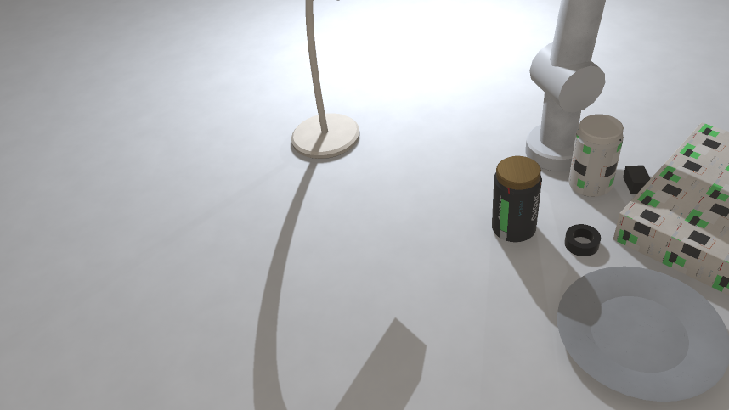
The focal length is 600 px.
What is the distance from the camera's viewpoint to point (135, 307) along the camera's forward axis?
0.974 meters

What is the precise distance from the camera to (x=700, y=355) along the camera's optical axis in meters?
0.788

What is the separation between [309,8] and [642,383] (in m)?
0.778

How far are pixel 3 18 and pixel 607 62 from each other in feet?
5.959

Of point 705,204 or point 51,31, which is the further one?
point 51,31

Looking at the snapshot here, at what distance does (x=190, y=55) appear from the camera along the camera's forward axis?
5.211ft

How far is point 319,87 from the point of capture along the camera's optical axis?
1.156 m

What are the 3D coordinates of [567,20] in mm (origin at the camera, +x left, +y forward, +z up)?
(-317, 930, 288)

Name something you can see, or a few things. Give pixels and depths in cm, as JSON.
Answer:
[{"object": "jar", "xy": [516, 199], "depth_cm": 90.9}, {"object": "block", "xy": [635, 177], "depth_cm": 102.1}]

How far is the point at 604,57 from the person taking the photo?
4.446 ft

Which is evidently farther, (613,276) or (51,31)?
(51,31)

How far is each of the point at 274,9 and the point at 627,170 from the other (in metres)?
1.124

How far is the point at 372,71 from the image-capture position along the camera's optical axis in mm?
1424

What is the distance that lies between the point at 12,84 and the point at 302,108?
32.79 inches

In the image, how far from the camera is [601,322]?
0.848 meters

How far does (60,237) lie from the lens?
3.675ft

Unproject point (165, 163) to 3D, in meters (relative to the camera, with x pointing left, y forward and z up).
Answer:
(0.417, 1.251, 0.087)

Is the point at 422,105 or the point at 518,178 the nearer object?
the point at 518,178
